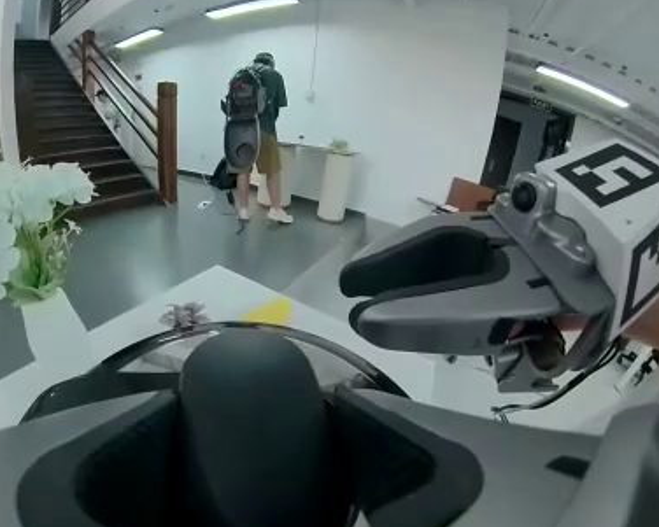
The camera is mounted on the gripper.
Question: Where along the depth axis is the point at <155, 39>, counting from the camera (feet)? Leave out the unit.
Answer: 9.8

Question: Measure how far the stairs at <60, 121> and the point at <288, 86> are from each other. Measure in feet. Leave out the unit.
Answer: 9.3

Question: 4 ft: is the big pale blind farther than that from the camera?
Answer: Can't see any big pale blind.

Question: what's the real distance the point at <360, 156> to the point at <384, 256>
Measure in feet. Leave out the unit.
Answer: 9.9

